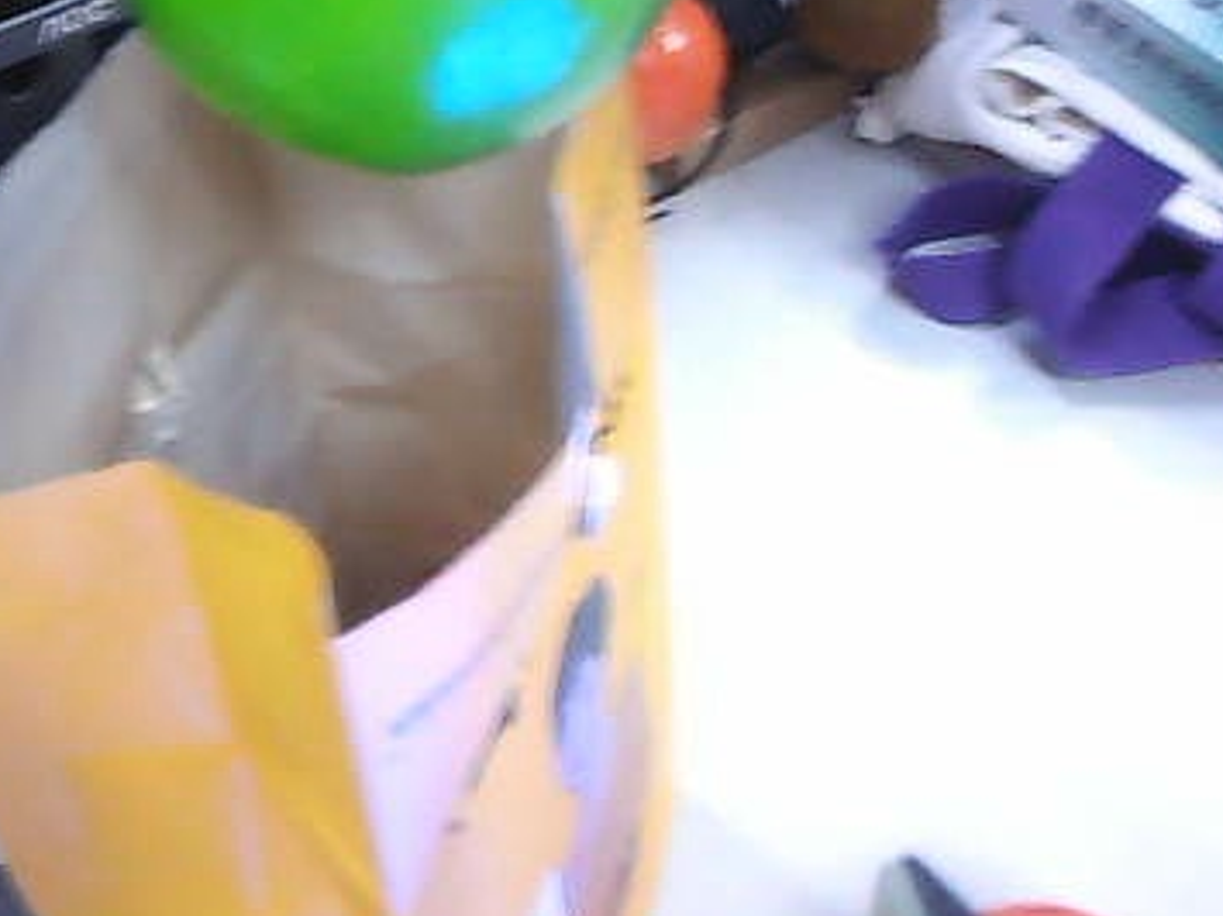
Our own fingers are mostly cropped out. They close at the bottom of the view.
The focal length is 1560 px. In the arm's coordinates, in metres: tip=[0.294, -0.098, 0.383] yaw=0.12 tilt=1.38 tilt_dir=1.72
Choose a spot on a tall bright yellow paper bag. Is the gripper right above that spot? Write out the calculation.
Tall bright yellow paper bag: at (225, 800)
Going straight down, the gripper lands: below the image
Error right in the image ≈ -0.043 m
Error up in the image ≈ 0.089 m
Image right, in the arm's axes = (cos(yaw), sin(yaw)) = (cos(0.12), sin(0.12)) = (0.993, 0.120)
Image up, in the arm's axes = (-sin(yaw), cos(yaw)) = (-0.120, 0.993)
Move = error right * image right + error up * image up = -0.043 * (0.993, 0.120) + 0.089 * (-0.120, 0.993) = (-0.053, 0.083) m
New position = tip + move = (0.294, -0.098) + (-0.053, 0.083) = (0.241, -0.015) m
Distance to move = sqrt((-0.053)^2 + 0.083^2) = 0.098 m
Lined up (within 0.02 m)? 0.098 >= 0.02, so no
